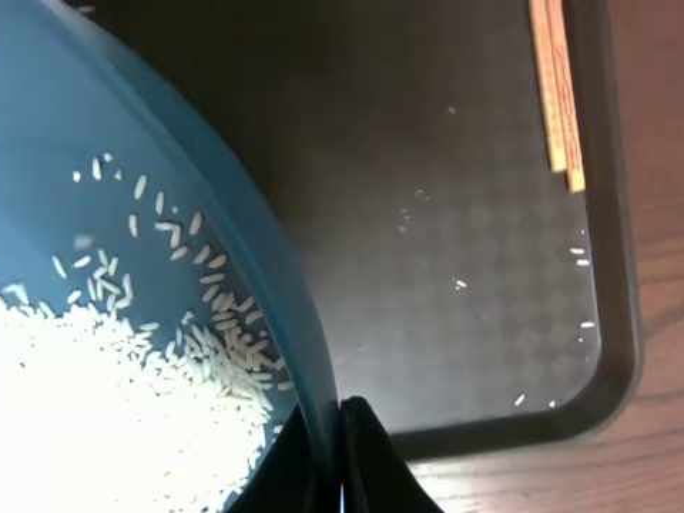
farther of point (382, 439) and point (391, 355): point (391, 355)
camera-to-point (307, 245) distance: 0.247 m
depth at point (570, 337): 0.253 m
point (372, 235) distance to camera: 0.247 m
sensor-to-point (432, 39) distance: 0.241 m
lens-to-point (663, 411) distance: 0.260 m
